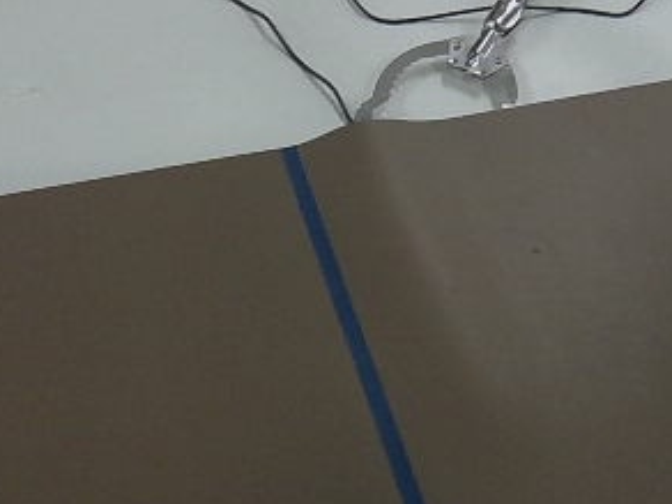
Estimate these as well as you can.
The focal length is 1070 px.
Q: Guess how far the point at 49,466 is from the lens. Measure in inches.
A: Roughly 21.1 in from the viewpoint.
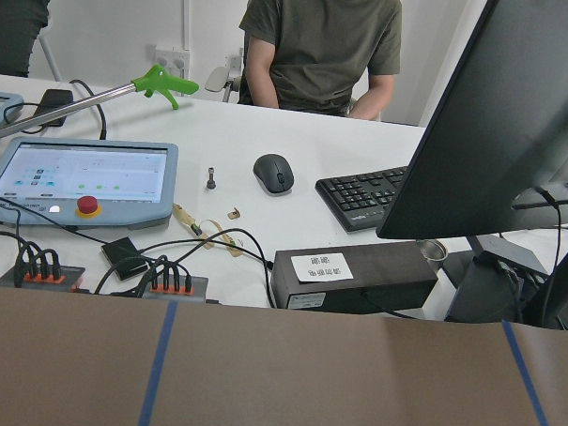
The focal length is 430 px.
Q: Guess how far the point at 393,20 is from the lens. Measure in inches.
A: Roughly 53.2 in from the viewpoint.
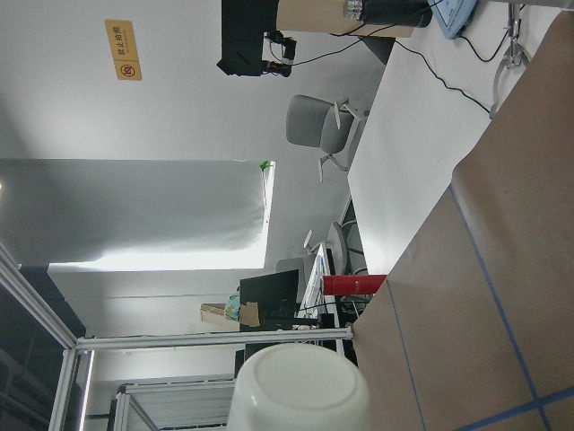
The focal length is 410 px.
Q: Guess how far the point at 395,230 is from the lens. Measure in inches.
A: Roughly 52.7 in from the viewpoint.
